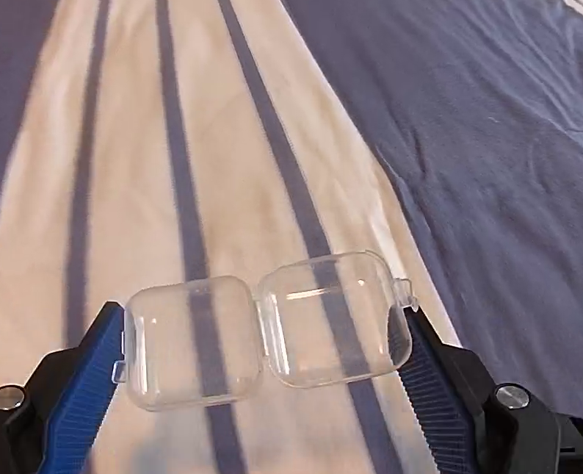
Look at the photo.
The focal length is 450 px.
Which is the closer of the two, the spot at pixel <27, 176> or the spot at pixel <465, 434>?
the spot at pixel <465, 434>
What is the distance between the spot at pixel <465, 434> and the spot at pixel <171, 311>, measured point to point?
7.8cm
From the camera's point of view, is the spot at pixel <171, 311> more than 19cm away?
no
How much is the distance from the spot at pixel <475, 267> to the spot at pixel <47, 118>?
25.2cm
How long would a straight line from the spot at pixel <230, 225> to the spot at pixel <455, 449> be?
14.7cm
Estimate the distance between the camera and the spot at pixel <47, 118>.
24.0cm
what is distance of the spot at pixel <475, 267> to the camera
19.7cm
Tell me how far into the scene the spot at pixel <230, 225> sits, measured from the camera.
20.2cm
